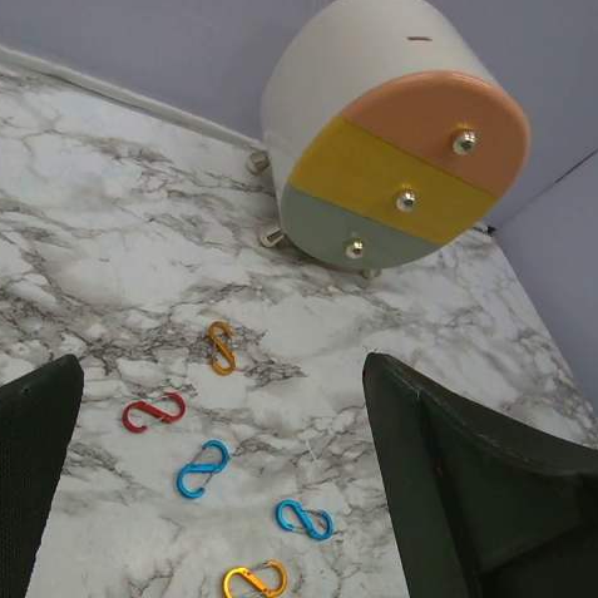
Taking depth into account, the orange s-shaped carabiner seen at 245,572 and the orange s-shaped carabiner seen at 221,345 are 17.9 centimetres apart.
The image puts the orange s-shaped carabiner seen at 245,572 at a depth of 33.4 centimetres.
